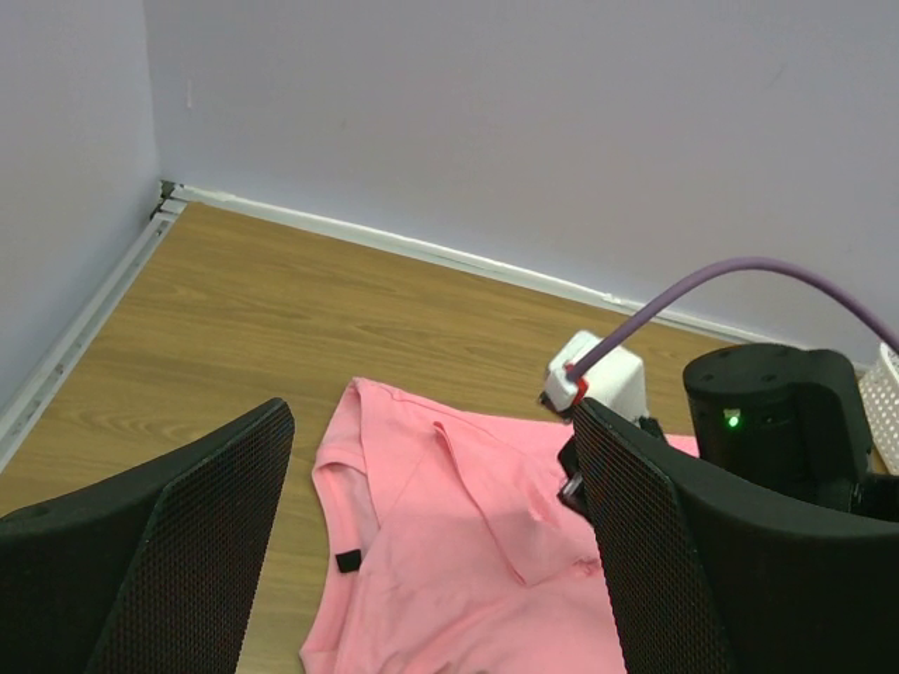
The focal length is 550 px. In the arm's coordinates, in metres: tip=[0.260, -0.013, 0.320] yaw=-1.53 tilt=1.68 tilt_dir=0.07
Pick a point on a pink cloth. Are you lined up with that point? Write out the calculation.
Pink cloth: at (479, 579)
Where the gripper would land, going straight down: below the image
Offset right in the image ≈ 0.123 m
Offset up in the image ≈ 0.088 m
Image right, in the arm's axes = (cos(yaw), sin(yaw)) = (cos(-1.53), sin(-1.53)) = (0.041, -0.999)
Image up, in the arm's axes = (-sin(yaw), cos(yaw)) = (0.999, 0.041)
Move = offset right × image right + offset up × image up = 0.123 × (0.041, -0.999) + 0.088 × (0.999, 0.041) = (0.093, -0.119) m
Goal = tip + move = (0.260, -0.013) + (0.093, -0.119) = (0.353, -0.132) m
Distance to move = √(0.093² + (-0.119)²) = 0.151 m
Lined up (within 0.02 m)? 0.151 ≥ 0.02, so no
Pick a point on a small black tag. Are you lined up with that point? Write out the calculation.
Small black tag: at (347, 560)
Where the gripper would land, going straight down: below the image
Offset right in the image ≈ 0.015 m
Offset up in the image ≈ 0.087 m
Image right, in the arm's axes = (cos(yaw), sin(yaw)) = (cos(-1.53), sin(-1.53)) = (0.041, -0.999)
Image up, in the arm's axes = (-sin(yaw), cos(yaw)) = (0.999, 0.041)
Move = offset right × image right + offset up × image up = 0.015 × (0.041, -0.999) + 0.087 × (0.999, 0.041) = (0.088, -0.011) m
Goal = tip + move = (0.260, -0.013) + (0.088, -0.011) = (0.348, -0.024) m
Distance to move = √(0.088² + (-0.011)²) = 0.089 m
Lined up (within 0.02 m)? 0.089 ≥ 0.02, so no
